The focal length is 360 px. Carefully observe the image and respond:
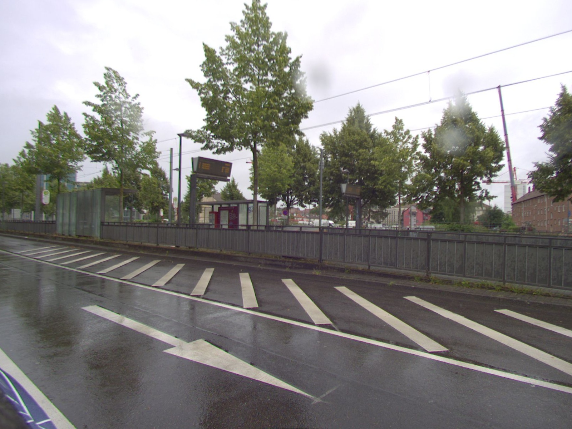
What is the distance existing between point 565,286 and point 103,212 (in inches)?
773

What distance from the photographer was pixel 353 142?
3329 centimetres

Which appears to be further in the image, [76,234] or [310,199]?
[310,199]

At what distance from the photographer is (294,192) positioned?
4015 centimetres

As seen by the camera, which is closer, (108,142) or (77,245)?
(108,142)

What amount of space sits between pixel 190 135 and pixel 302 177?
28630mm

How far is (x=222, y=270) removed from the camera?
10724 mm

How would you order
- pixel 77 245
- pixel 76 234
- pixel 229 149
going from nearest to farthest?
pixel 229 149 → pixel 77 245 → pixel 76 234

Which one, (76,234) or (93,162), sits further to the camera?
(76,234)

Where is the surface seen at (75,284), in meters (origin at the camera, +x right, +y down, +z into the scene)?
(-4.91, 1.59, 8.49)

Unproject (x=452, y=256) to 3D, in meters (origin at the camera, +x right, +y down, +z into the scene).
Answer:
(3.39, 0.83, 7.14)

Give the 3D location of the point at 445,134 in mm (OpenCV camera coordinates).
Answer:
(12954, -6358, 28594)

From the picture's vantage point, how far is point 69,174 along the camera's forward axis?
80.4ft

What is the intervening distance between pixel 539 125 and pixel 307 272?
26.1 m

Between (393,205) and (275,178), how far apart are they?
13.5 meters

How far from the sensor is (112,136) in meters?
17.2

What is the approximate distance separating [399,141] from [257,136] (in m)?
11.9

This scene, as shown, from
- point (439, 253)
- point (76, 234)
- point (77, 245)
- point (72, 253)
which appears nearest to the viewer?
point (439, 253)

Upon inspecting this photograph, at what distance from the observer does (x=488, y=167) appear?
27497mm

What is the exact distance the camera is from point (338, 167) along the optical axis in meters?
33.4

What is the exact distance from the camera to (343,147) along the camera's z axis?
34.8 meters

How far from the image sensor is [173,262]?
1257 cm

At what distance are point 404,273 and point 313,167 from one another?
35.2 metres
